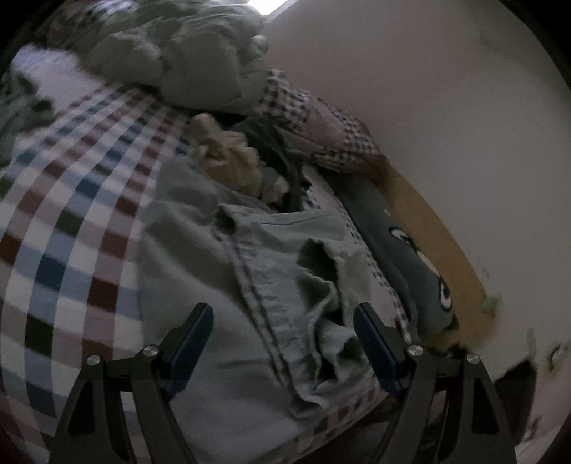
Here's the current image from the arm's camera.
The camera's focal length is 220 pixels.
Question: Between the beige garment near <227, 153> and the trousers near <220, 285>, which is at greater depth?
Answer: beige garment

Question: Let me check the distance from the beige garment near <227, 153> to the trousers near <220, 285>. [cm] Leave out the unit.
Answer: 18.8

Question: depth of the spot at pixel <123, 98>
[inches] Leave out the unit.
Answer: 10.7

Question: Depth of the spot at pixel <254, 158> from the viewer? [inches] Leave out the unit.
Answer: 12.1

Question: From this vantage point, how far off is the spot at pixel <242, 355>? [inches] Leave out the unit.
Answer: 6.4

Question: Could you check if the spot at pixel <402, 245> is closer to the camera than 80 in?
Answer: Yes.

